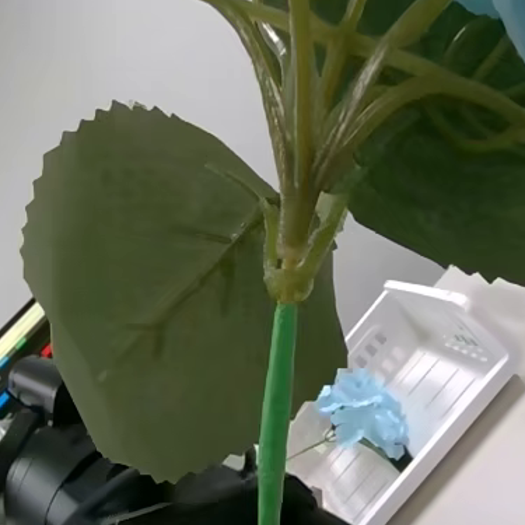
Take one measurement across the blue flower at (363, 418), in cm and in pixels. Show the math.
Actual span ≈ 9.6 cm
Edge pixels: (336, 440), (392, 396)
Span in the image = √((392 − 336)² + (440 − 396)²) = 71 px
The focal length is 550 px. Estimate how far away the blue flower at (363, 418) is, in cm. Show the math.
Distance = focal length × actual span / span in the image = 550 × 9.6 / 71 = 74.4 cm
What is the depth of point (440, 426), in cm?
71.6
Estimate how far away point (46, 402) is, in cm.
28.6
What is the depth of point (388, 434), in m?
0.73
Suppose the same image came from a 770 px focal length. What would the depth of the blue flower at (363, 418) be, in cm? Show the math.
Distance = focal length × actual span / span in the image = 770 × 9.6 / 71 = 104.1 cm
